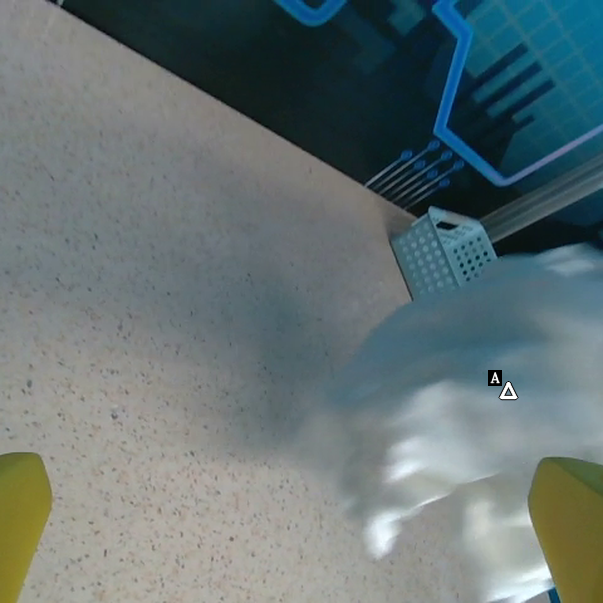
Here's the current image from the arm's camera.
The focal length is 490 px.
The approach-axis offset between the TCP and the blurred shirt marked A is 12.3 cm.
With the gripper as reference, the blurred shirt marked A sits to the right.
